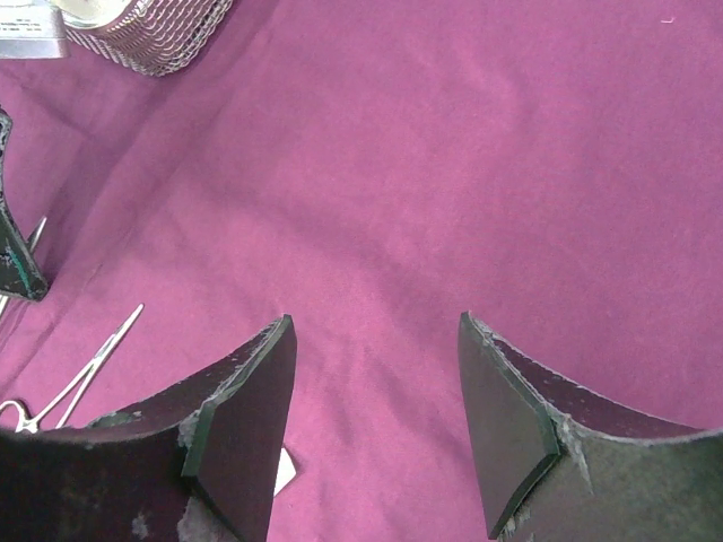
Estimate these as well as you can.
Q: How far is the point at (602, 273) from where the picture was taken? Give it in millimetres. A rough figure will do.
A: 234mm
Q: camera to the point at (418, 303) distance pls
Give it in millimetres. A rough figure will do.
A: 256mm
Q: How far is the point at (656, 45) from where the picture was taken? Give it in millimetres. A rough figure will do.
A: 252mm
